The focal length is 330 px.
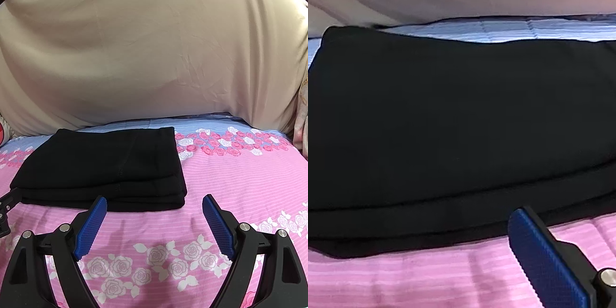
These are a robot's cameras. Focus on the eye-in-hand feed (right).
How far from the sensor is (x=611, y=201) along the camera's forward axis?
19.2cm

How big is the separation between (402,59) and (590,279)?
8.26 inches

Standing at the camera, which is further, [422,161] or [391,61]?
[391,61]

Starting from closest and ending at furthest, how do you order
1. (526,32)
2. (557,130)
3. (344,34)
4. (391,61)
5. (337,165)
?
1. (337,165)
2. (557,130)
3. (391,61)
4. (344,34)
5. (526,32)

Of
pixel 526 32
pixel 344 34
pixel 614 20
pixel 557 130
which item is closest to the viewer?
pixel 557 130

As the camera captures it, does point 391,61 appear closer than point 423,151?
No

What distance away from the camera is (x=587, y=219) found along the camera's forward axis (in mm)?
197

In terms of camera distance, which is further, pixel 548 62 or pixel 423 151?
pixel 548 62

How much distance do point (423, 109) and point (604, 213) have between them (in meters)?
0.133

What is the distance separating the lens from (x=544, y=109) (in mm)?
203

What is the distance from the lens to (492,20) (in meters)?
0.414

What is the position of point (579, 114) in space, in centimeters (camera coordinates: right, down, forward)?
(7.7, -2.3, 20.2)

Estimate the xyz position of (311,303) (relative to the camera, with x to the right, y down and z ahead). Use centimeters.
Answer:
(-6.8, 7.6, 13.5)

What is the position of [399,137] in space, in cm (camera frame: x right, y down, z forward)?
(-3.4, -0.9, 17.7)

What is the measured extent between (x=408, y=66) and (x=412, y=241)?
0.130 meters

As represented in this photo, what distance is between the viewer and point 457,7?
36.9 centimetres

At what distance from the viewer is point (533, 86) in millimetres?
223

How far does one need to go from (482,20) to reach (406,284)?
359 mm

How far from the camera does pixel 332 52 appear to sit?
9.62 inches

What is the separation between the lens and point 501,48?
0.872 ft

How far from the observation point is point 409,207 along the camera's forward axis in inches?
6.11

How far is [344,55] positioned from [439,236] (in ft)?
0.543

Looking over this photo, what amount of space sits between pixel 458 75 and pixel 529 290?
148mm
